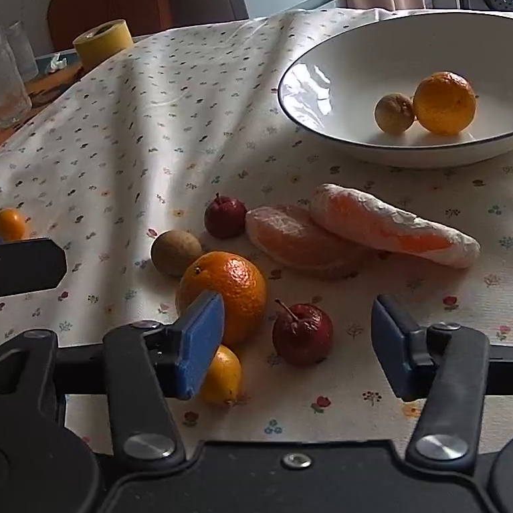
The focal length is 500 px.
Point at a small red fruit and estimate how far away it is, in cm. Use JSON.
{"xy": [303, 332], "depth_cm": 19.9}
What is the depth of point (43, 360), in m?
0.075
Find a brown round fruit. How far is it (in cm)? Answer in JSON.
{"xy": [176, 252], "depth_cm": 25.6}
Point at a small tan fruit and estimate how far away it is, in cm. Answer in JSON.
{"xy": [394, 114], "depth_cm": 30.5}
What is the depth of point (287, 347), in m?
0.200
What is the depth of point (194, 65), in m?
0.537
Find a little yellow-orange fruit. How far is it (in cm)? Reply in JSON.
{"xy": [223, 376], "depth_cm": 18.8}
